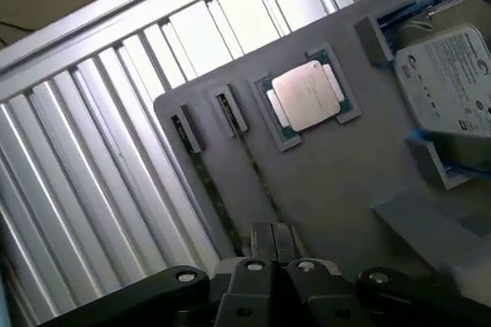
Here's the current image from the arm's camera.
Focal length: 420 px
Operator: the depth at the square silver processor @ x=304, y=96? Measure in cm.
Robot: 29.7 cm from the camera.
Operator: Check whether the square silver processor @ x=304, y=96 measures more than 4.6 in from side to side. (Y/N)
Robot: N
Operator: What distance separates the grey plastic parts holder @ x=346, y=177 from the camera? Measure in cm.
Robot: About 31.2 cm.
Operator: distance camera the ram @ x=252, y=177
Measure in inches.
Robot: Its depth is about 12.4 in.
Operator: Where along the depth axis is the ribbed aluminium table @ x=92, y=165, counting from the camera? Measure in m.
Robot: 0.329 m.
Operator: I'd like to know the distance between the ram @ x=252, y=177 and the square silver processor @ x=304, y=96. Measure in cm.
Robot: Around 7.2 cm, point to point.
